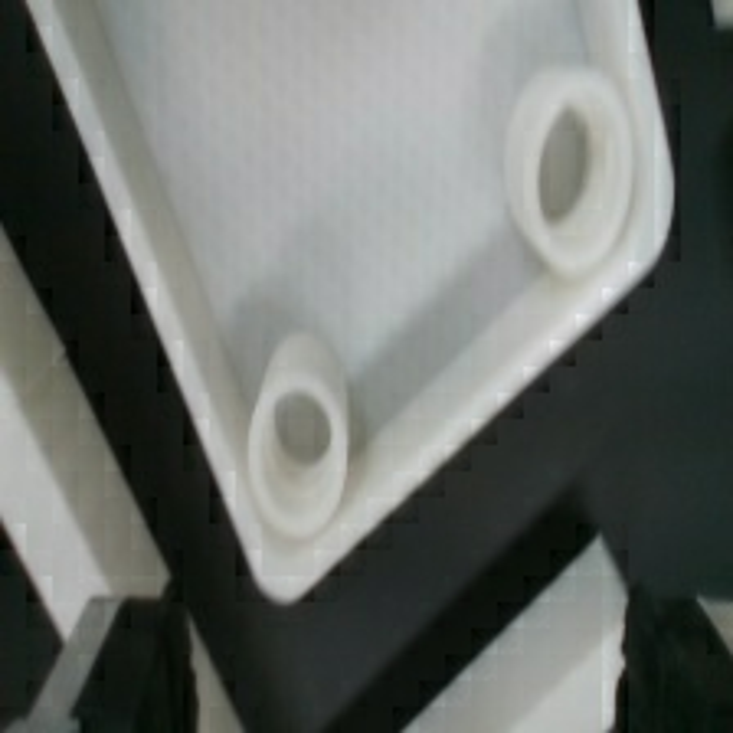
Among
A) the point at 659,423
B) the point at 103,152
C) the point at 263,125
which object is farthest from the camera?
the point at 659,423

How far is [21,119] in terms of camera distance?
17.6 cm

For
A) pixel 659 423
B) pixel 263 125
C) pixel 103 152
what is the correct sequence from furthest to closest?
1. pixel 659 423
2. pixel 263 125
3. pixel 103 152

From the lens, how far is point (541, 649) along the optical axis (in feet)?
0.65

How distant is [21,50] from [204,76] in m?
0.06

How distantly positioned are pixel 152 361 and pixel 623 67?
0.17 m

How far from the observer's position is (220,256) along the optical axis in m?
0.19

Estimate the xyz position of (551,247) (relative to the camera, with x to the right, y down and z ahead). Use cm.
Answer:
(5.6, -2.0, 16.1)

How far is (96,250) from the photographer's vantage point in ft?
0.60

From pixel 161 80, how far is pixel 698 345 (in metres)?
0.20

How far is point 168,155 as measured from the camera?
0.18 metres

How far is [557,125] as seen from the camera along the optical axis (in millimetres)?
182

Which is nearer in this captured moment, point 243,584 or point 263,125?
point 263,125

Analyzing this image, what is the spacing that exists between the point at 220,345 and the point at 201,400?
27mm

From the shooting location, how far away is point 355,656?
217 mm

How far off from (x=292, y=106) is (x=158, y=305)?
0.06 metres

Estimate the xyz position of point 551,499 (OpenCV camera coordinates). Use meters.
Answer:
(0.072, 0.031, 0.208)

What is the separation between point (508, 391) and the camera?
0.17 meters

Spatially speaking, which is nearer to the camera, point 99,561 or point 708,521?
point 99,561

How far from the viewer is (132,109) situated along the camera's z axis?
0.578 feet

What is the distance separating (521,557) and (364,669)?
0.07 m

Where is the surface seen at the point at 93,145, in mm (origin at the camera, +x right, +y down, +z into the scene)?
(-85, -37, 159)

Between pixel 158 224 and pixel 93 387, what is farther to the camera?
pixel 93 387
